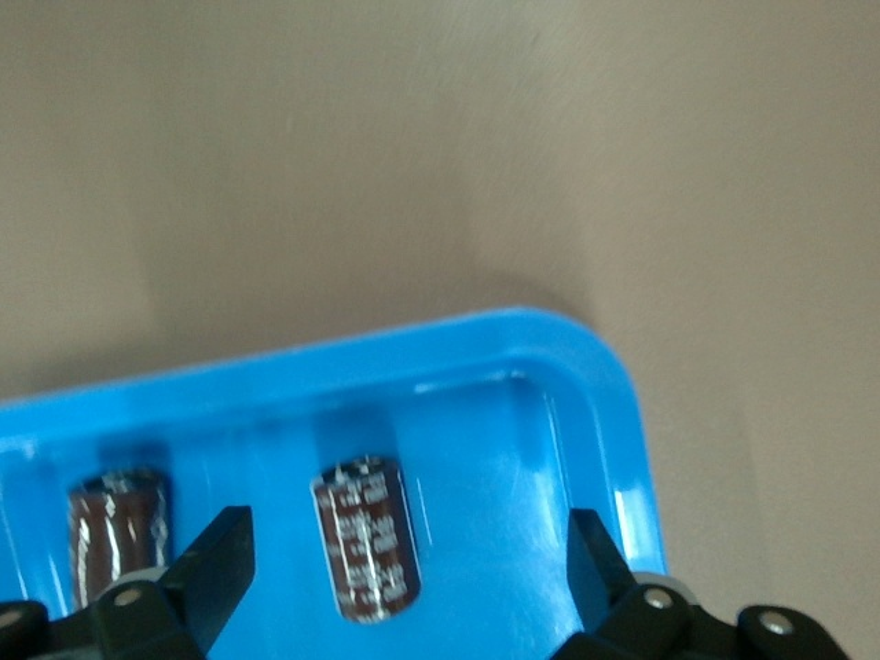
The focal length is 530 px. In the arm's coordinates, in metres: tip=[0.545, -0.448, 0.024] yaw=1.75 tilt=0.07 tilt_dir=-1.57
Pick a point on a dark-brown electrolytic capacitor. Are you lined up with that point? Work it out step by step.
Dark-brown electrolytic capacitor: pixel (366, 541)
Going straight down, the gripper lands at: (413, 529)
Gap right in the picture ≈ -0.013 m
Gap up in the picture ≈ 0.000 m
Picture right, in the arm's axes = (cos(yaw), sin(yaw)) = (cos(1.75), sin(1.75)) = (-0.178, 0.984)
Picture up, in the arm's axes = (-sin(yaw), cos(yaw)) = (-0.984, -0.178)
Move = gap right × picture right + gap up × picture up = -0.013 × (-0.178, 0.984) + 0.000 × (-0.984, -0.178) = (0.002, -0.013) m
Goal = tip + move = (0.545, -0.448) + (0.002, -0.013) = (0.547, -0.461) m
Distance to move = √(0.002² + (-0.013)²) = 0.013 m
Lined up (within 0.02 m)? 0.013 < 0.02, so yes
